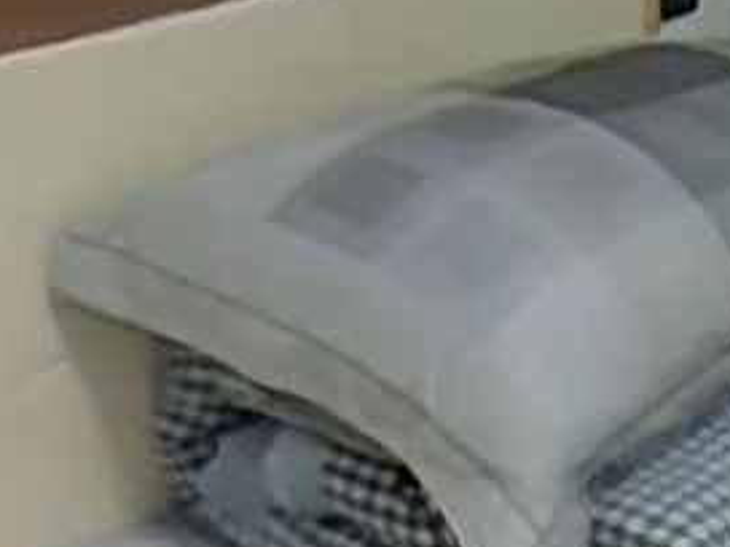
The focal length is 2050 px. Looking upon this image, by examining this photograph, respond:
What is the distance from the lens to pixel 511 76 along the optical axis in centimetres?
180.9

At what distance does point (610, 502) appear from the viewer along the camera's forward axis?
1.34 m

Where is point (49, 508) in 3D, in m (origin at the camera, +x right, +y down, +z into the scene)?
(-0.263, 0.197, 1.758)

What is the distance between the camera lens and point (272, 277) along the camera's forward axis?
1487 millimetres

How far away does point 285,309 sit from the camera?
143.2 cm

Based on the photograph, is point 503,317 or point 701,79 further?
point 701,79

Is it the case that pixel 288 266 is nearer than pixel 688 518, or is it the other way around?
pixel 688 518

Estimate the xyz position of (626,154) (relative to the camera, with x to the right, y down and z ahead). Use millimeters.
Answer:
(180, -83, 1407)

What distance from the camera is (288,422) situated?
1.50 m

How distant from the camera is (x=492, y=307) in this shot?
1.38 metres

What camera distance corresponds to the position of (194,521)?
172.9 cm

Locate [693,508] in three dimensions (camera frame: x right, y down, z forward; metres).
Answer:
(0.217, 0.156, 1.347)

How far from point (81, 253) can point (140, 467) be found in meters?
0.26

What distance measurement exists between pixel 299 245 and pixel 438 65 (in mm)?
300

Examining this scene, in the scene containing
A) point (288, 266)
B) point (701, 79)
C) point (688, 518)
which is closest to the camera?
point (688, 518)

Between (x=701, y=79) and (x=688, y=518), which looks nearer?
(x=688, y=518)

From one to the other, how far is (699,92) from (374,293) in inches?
14.56

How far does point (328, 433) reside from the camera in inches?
57.42

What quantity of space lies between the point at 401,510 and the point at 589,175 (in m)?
0.27

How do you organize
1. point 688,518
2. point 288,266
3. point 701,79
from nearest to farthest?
point 688,518
point 288,266
point 701,79

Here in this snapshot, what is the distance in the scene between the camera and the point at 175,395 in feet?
5.29

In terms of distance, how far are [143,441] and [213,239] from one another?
208 millimetres

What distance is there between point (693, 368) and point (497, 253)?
0.511ft
